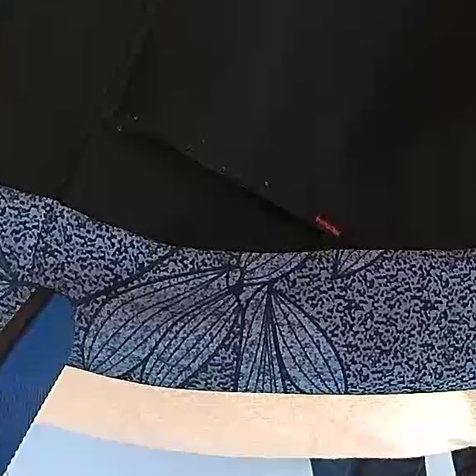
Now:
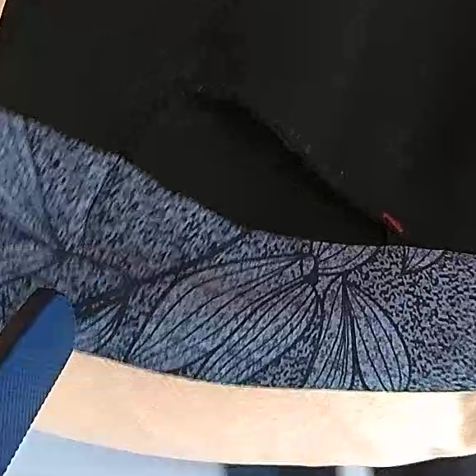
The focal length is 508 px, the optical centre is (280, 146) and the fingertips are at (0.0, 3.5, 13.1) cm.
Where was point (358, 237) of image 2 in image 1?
[292, 244]
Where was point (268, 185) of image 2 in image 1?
[207, 201]
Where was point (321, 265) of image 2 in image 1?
[247, 275]
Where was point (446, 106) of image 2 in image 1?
[378, 95]
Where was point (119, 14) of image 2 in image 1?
[43, 71]
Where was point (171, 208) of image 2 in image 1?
[100, 237]
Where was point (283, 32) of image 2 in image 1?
[193, 56]
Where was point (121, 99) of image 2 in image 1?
[50, 148]
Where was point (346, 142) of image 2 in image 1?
[272, 152]
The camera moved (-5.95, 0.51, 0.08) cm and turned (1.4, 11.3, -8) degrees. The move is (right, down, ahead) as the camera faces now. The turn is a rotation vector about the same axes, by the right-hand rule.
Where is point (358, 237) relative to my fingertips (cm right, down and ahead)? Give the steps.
Same point in image 1: (292, 244)
Lens distortion: small
Corrected for the turn = (292, 244) rotated by (-1.4, -11.3, 8) degrees = (176, 252)
Disparity in x = 176 - 358 = -182 px
Pixels from centre = 176 - 280 = -104 px
Depth = (focal length * move right - pixels from centre * move ahead) / disparity = (508 * (-5.95) - (-104) * 0.08) / (-182) = (-3022.6 - (-8.32)) / (-182) = -3014.28 / (-182) = 16.6 cm
Right of the camera = (x - centre x) * depth / focal length = (358 - 280) * 16.6 / 508 = 2.5 cm
Down from the camera = (y - centre y) * depth / focal length = (237 - 146) * 16.6 / 508 = 3.0 cm
From the fingertips = (right, down, depth) - fingertips = (2.5, 3.0, 16.6) - (0.0, 3.5, 13.1) = (2.5, -0.5, 3.5) cm
Between the fingers? no
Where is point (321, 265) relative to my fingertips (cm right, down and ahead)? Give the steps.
Same point in image 1: (247, 275)
Lens distortion: small
Corrected for the turn = (247, 275) rotated by (-1.4, -11.3, 8) degrees = (124, 280)
Disparity in x = 124 - 321 = -197 px
Pixels from centre = 124 - 280 = -156 px
Depth = (focal length * move right - pixels from centre * move ahead) / disparity = (508 * (-5.95) - (-156) * 0.08) / (-197) = (-3022.6 - (-12.48)) / (-197) = -3010.12 / (-197) = 15.3 cm
Right of the camera = (x - centre x) * depth / focal length = (321 - 280) * 15.3 / 508 = 1.2 cm
Down from the camera = (y - centre y) * depth / focal length = (265 - 146) * 15.3 / 508 = 3.6 cm
From the fingertips = (right, down, depth) - fingertips = (1.2, 3.6, 15.3) - (0.0, 3.5, 13.1) = (1.2, 0.1, 2.2) cm
Between the fingers? no
